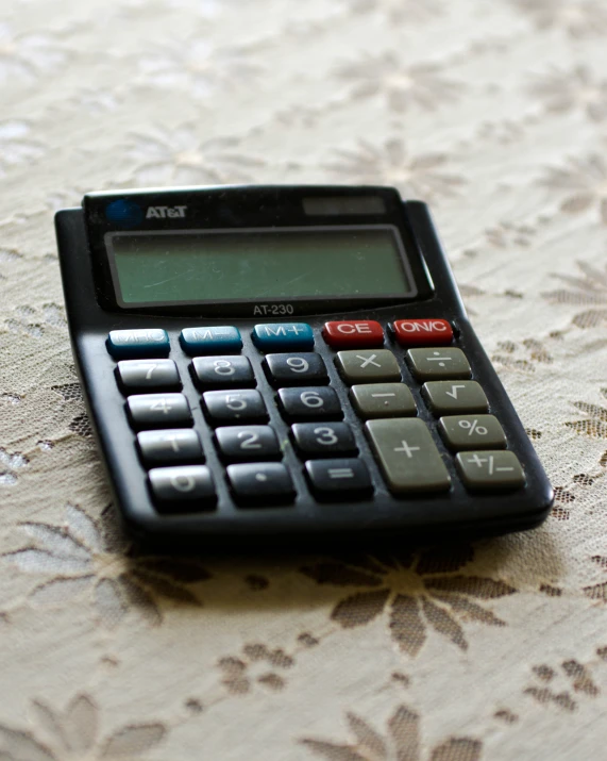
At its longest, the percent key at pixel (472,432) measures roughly 16 millimeters.
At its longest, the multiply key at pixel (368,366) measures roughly 16 millimeters.
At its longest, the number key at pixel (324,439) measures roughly 15 millimeters.
